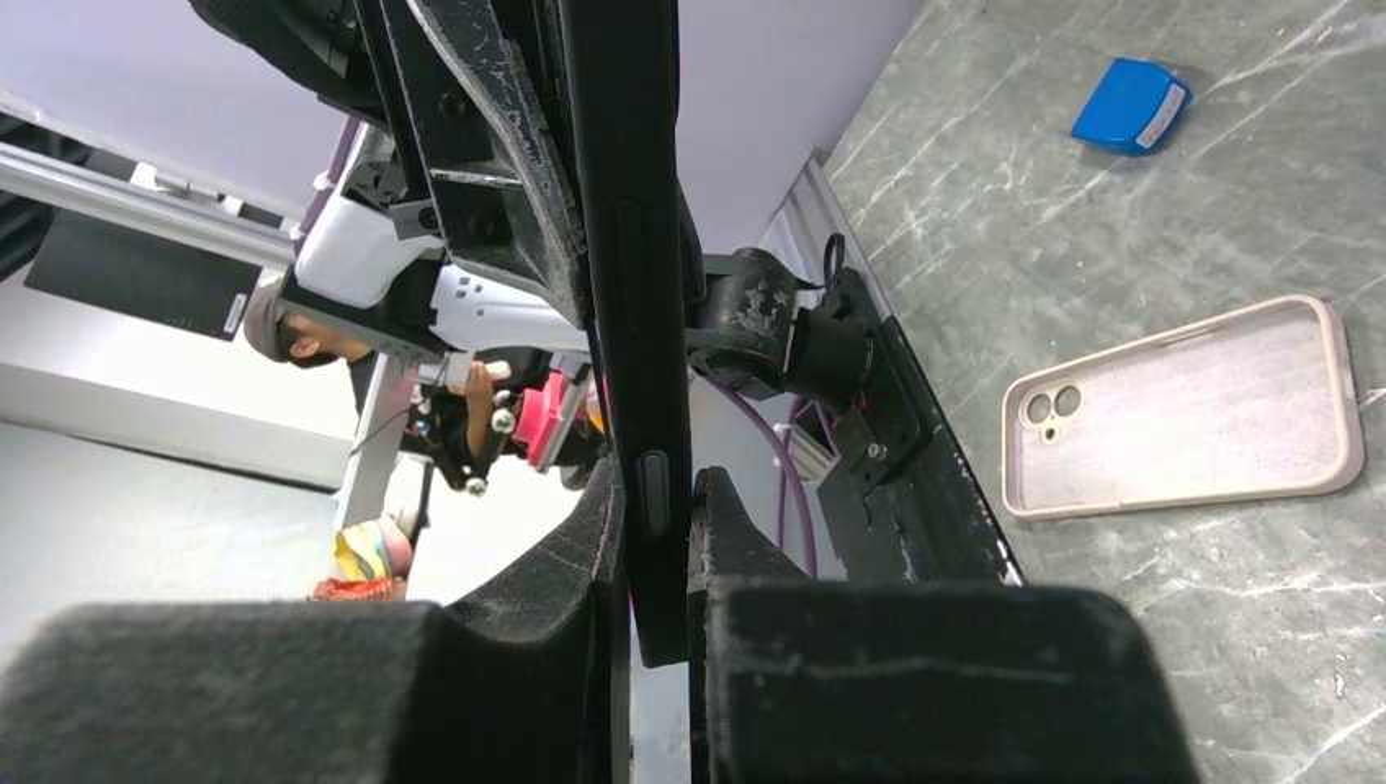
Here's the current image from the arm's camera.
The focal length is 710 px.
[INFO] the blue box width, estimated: 0.044 m.
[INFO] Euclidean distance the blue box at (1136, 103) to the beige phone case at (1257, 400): 0.163 m.
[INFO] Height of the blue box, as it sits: 0.023 m.
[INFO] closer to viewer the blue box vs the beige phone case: The beige phone case.
